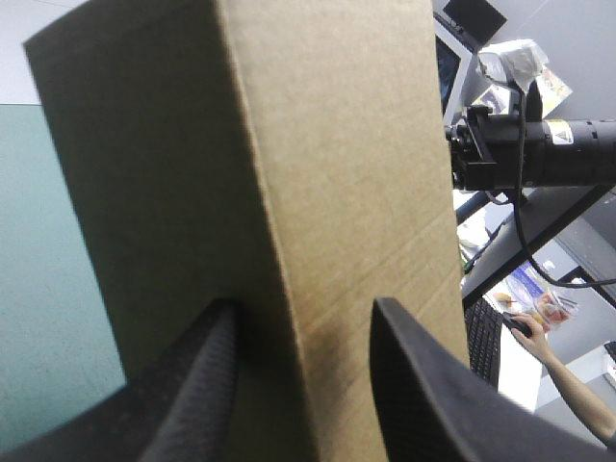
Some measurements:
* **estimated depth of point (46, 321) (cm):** 47.2
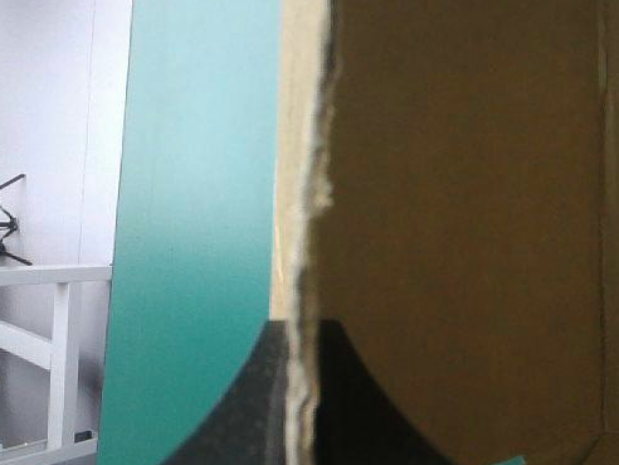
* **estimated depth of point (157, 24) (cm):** 51.0
